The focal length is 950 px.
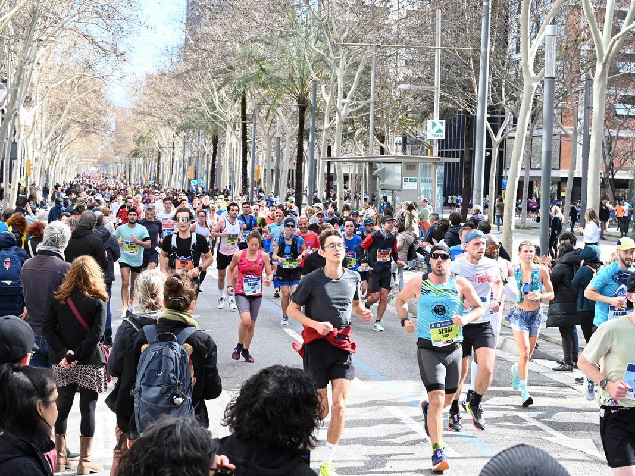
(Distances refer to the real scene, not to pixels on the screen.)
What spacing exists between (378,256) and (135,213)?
3.77m

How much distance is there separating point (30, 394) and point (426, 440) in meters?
4.55

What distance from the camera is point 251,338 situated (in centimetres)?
1143

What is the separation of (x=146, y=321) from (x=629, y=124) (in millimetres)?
67612

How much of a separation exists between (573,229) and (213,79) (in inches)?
987

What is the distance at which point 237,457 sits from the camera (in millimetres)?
3550

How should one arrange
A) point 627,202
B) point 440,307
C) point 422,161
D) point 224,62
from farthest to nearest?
point 224,62, point 627,202, point 422,161, point 440,307

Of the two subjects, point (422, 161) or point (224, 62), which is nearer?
point (422, 161)

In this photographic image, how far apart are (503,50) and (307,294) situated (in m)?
34.4

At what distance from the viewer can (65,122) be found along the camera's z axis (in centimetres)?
7505

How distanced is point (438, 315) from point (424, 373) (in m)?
0.46

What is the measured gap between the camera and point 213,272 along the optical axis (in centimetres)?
2321

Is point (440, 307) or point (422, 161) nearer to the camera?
point (440, 307)

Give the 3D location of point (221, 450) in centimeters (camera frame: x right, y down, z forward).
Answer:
(-37, 81, 362)

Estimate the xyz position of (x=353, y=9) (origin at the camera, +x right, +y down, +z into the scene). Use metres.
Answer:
(1.34, -8.45, 34.95)

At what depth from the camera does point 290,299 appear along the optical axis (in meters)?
7.50

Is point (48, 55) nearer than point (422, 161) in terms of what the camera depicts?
No

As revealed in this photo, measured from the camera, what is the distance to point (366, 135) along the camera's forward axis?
2634 inches

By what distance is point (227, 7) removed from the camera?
3990cm

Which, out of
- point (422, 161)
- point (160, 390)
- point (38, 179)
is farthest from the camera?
point (38, 179)

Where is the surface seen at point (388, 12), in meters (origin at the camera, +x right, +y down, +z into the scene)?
(2.69, -8.49, 35.69)

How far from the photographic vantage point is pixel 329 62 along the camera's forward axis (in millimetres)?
37351

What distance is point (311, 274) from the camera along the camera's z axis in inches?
289
